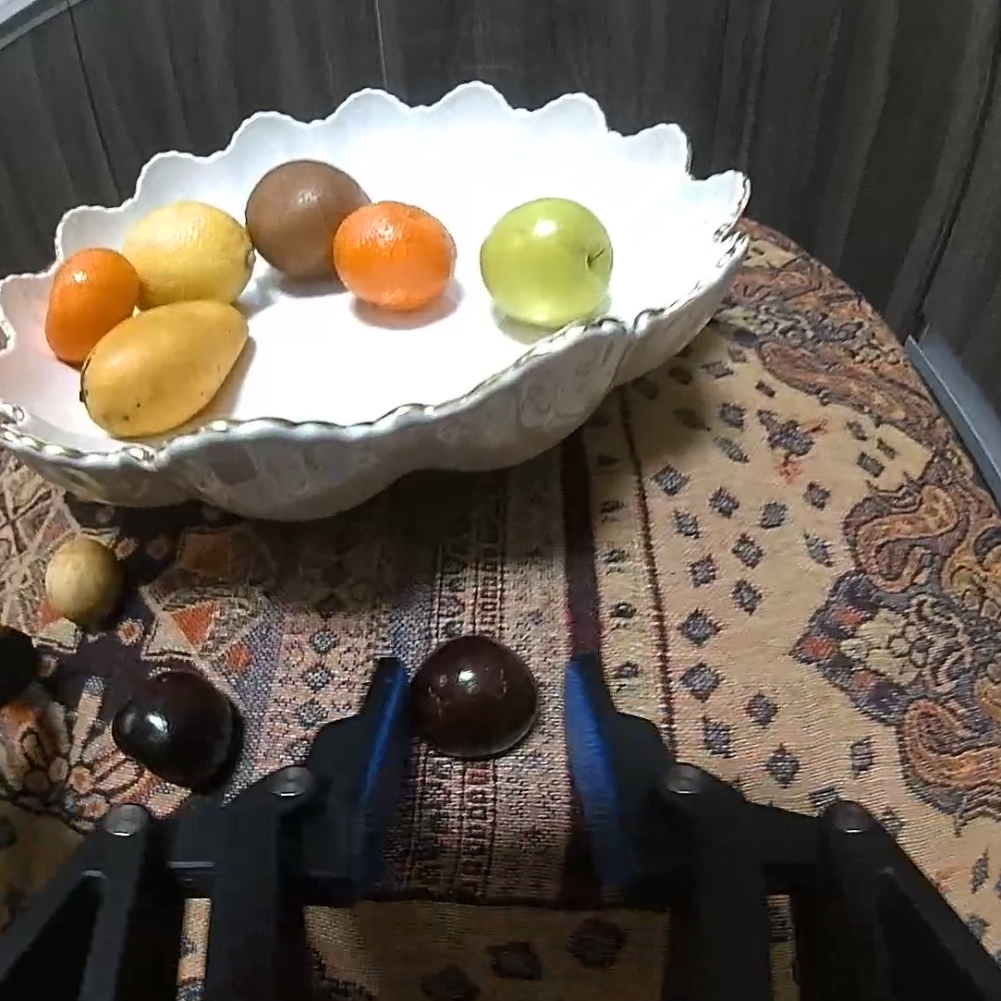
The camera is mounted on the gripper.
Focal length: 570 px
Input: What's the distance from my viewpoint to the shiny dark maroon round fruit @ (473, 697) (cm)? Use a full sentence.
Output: Along the camera's viewing axis, the shiny dark maroon round fruit @ (473, 697) is 10.9 cm out.
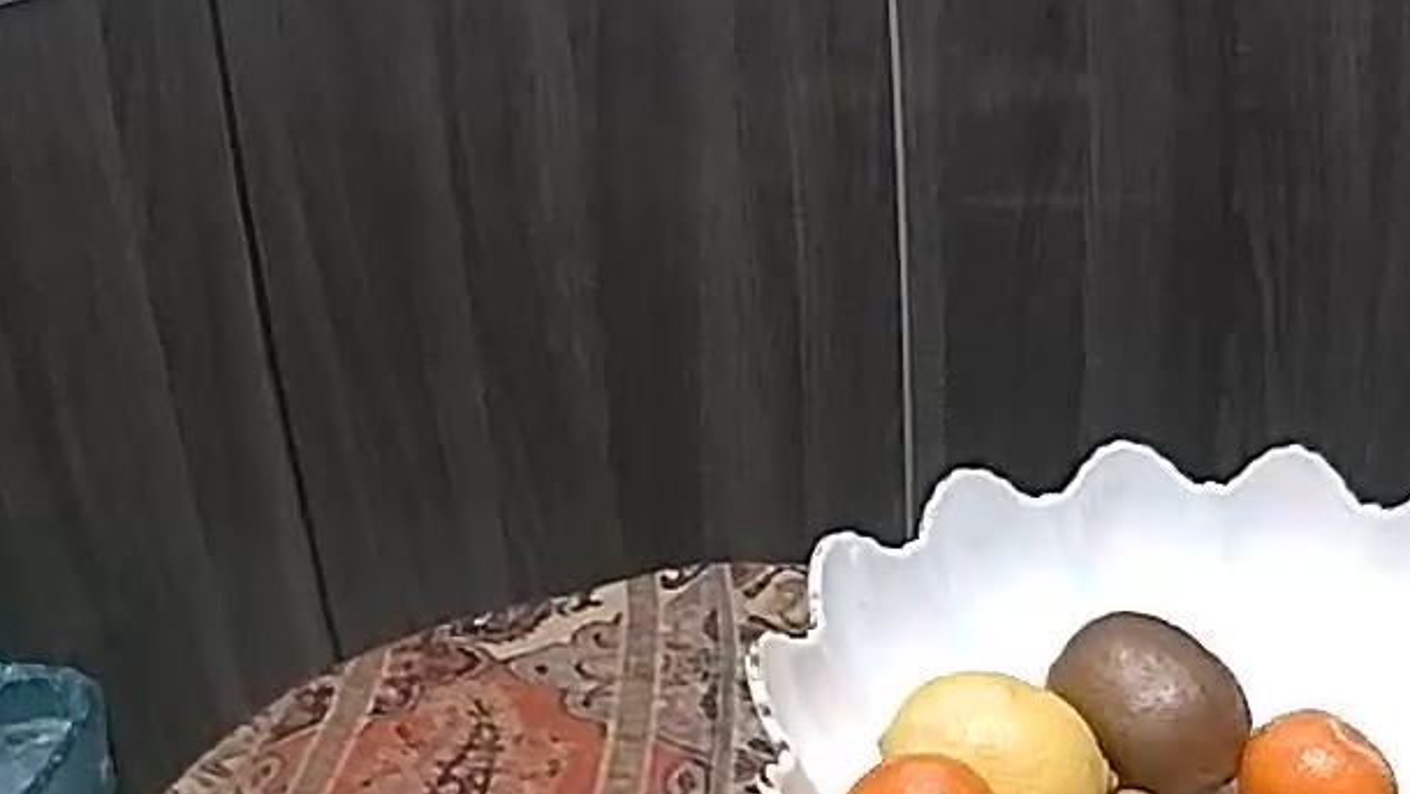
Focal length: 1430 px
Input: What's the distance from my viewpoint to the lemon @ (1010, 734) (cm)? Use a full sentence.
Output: Along the camera's viewing axis, the lemon @ (1010, 734) is 37.5 cm out.
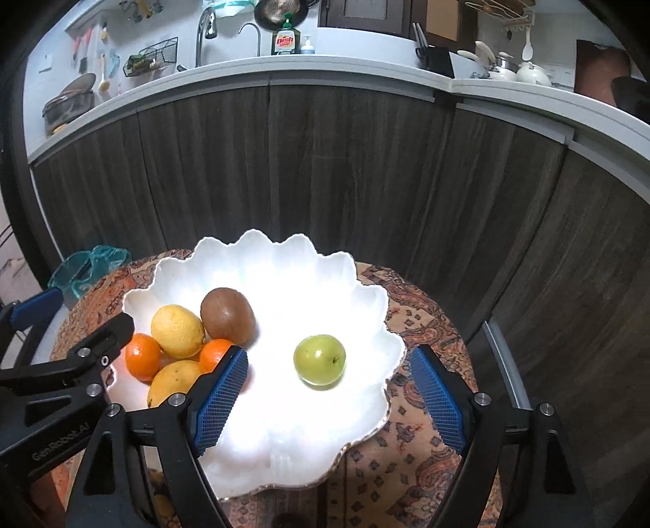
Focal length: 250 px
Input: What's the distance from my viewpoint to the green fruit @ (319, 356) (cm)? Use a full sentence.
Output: Along the camera's viewing axis, the green fruit @ (319, 356) is 20.5 cm out.
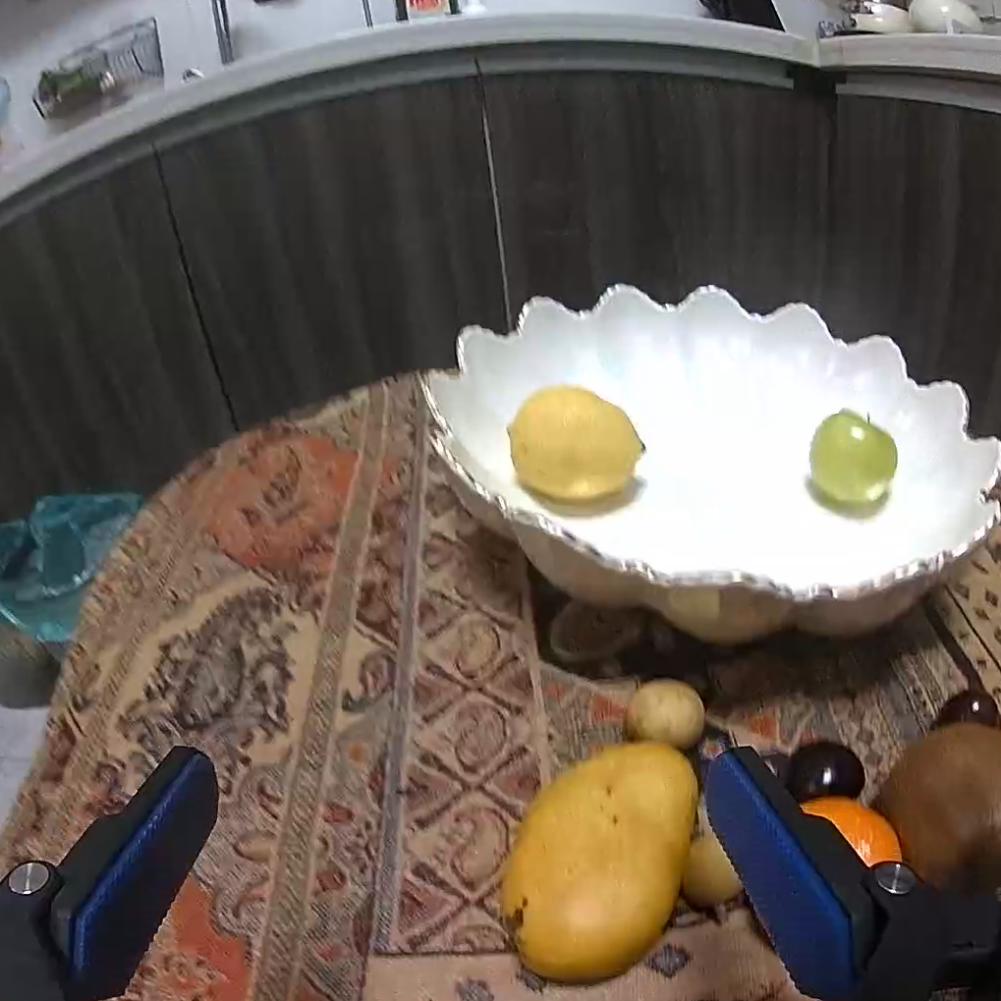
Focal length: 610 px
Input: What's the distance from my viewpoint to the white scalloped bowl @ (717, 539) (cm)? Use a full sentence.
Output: Along the camera's viewing axis, the white scalloped bowl @ (717, 539) is 26.5 cm out.
